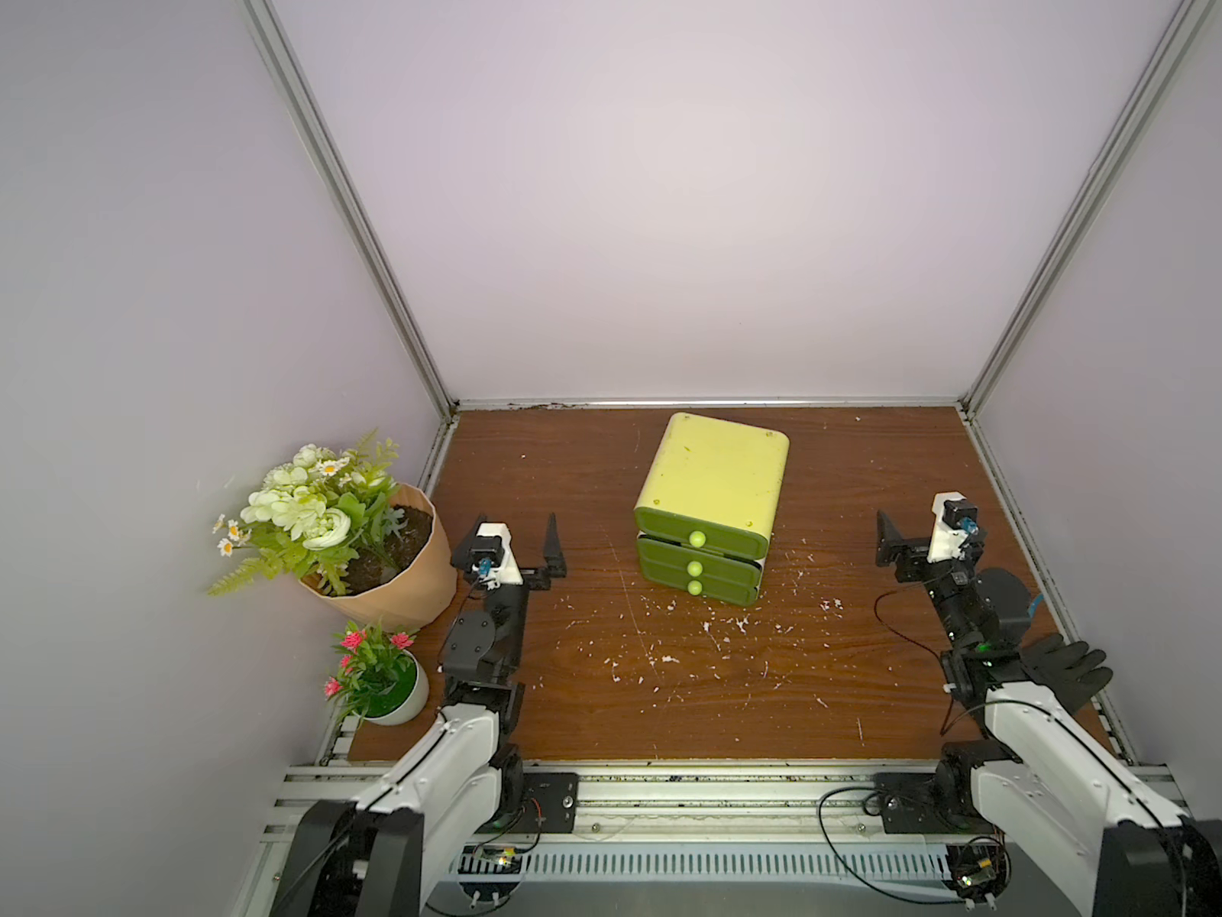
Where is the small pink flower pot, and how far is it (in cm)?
(382, 677), 78.4 cm
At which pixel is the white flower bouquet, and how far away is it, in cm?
(331, 512), 69.0 cm
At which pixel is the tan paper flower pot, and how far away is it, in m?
(402, 582), 0.777 m
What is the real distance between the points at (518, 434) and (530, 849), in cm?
76.2
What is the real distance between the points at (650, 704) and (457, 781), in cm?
34.1
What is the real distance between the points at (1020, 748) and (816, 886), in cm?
32.9
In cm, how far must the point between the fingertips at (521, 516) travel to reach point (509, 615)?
14.3
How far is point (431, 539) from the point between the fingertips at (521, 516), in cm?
15.2
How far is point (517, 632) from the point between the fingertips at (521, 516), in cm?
16.1
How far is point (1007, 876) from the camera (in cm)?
69.8
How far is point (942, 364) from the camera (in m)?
1.19
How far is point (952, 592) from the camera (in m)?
0.69
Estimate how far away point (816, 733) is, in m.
0.81
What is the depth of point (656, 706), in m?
0.83
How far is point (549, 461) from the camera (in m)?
1.14
